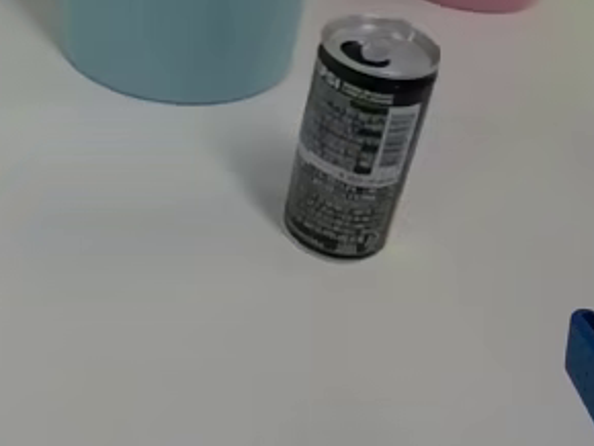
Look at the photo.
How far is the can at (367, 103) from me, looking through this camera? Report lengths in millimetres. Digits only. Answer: 331
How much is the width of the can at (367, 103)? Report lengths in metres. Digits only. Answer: 0.049
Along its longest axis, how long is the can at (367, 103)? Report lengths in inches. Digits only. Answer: 4.5
